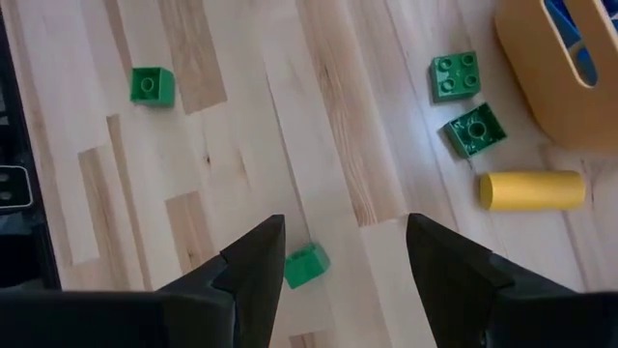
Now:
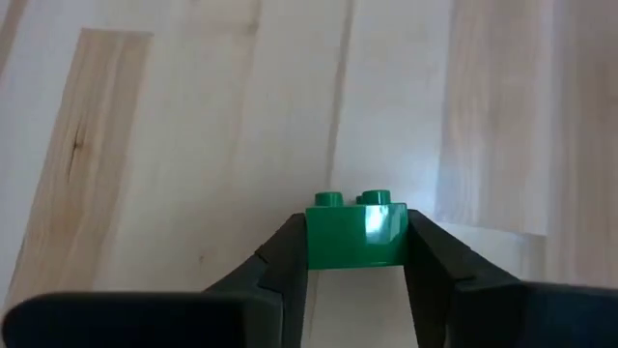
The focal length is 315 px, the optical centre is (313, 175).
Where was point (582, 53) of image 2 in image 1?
[396, 120]
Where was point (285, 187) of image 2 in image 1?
[290, 237]
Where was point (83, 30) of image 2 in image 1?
[165, 201]
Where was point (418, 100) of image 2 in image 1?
[331, 174]
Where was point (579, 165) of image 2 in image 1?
[412, 176]
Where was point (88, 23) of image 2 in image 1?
[165, 196]
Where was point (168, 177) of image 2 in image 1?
hidden
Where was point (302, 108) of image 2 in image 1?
[282, 199]
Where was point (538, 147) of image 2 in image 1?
[392, 175]
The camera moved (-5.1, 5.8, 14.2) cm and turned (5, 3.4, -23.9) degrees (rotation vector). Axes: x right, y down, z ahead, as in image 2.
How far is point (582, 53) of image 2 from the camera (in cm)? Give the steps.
Same point in image 1: (396, 120)
Lens distortion: small
Without the rotation = (396, 120) rotated by (-5, -3.4, 23.9) degrees = (385, 181)
Disparity in x = 385 − 582 = -197 px
Pixels from centre = 385 − 313 = 72 px
Depth = (focal length × move right − pixels from centre × move ahead) / disparity = (315 × (-5.1) − 72 × 14.2) / (-197) = (-1606.5 − 1022.4) / (-197) = -2628.9 / (-197) = 13.3 cm
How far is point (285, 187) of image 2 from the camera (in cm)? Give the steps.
Same point in image 1: (290, 237)
Lens distortion: small
Without the rotation = (290, 237) rotated by (-5, -3.4, 23.9) degrees = (241, 247)
Disparity in y = 247 − 187 = 60 px
Pixels from centre = 247 − 175 = 72 px
Depth = (focal length × move down − pixels from centre × move ahead) / disparity = (315 × 5.8 − 72 × 14.2) / 60 = (1827 − 1022.4) / 60 = 804.6 / 60 = 13.4 cm
